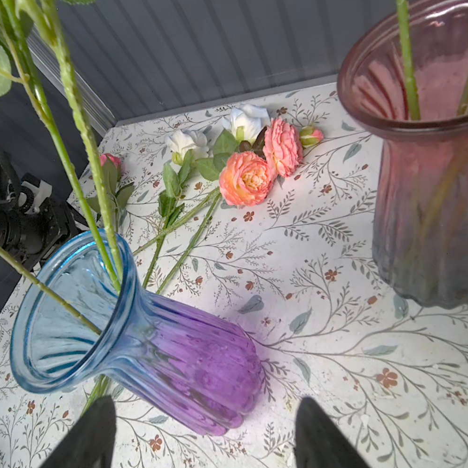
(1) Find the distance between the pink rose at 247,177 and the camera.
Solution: Looking through the camera, the pink rose at 247,177 is about 42.9 centimetres away.
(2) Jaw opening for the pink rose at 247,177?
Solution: The pink rose at 247,177 is roughly 6.8 centimetres across.
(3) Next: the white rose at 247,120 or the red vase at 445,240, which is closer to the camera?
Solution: Of the white rose at 247,120 and the red vase at 445,240, nearest the camera position is the red vase.
